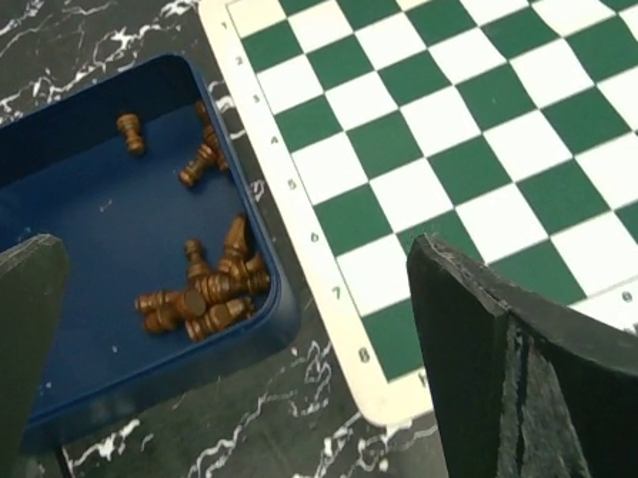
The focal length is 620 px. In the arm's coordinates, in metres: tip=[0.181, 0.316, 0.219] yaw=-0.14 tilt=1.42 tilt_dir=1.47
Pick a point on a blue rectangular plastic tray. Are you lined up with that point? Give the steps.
Blue rectangular plastic tray: pixel (43, 177)
Where the gripper would land if lowered vertically: (344, 406)
Offset right in the image ≈ -0.196 m
Offset up in the image ≈ 0.161 m
Image right, in the arm's axes = (cos(yaw), sin(yaw)) = (cos(-0.14), sin(-0.14)) = (0.990, -0.140)
Image up, in the arm's axes = (-sin(yaw), cos(yaw)) = (0.140, 0.990)
Move = offset right × image right + offset up × image up = -0.196 × (0.990, -0.140) + 0.161 × (0.140, 0.990) = (-0.172, 0.187) m
Goal = tip + move = (0.181, 0.316) + (-0.172, 0.187) = (0.009, 0.503) m
Length of the move = √((-0.172)² + 0.187²) = 0.254 m
Lined up (within 0.02 m)? 0.254 ≥ 0.02, so no
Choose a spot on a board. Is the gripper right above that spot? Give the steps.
Board: pixel (577, 102)
Where the gripper would land if lowered vertically: (344, 406)
Offset right in the image ≈ 0.153 m
Offset up in the image ≈ 0.163 m
Image right, in the arm's axes = (cos(yaw), sin(yaw)) = (cos(-0.14), sin(-0.14)) = (0.990, -0.140)
Image up, in the arm's axes = (-sin(yaw), cos(yaw)) = (0.140, 0.990)
Move = offset right × image right + offset up × image up = 0.153 × (0.990, -0.140) + 0.163 × (0.140, 0.990) = (0.174, 0.140) m
Goal = tip + move = (0.181, 0.316) + (0.174, 0.140) = (0.355, 0.456) m
Length of the move = √(0.174² + 0.140²) = 0.223 m
Lined up (within 0.02 m)? 0.223 ≥ 0.02, so no
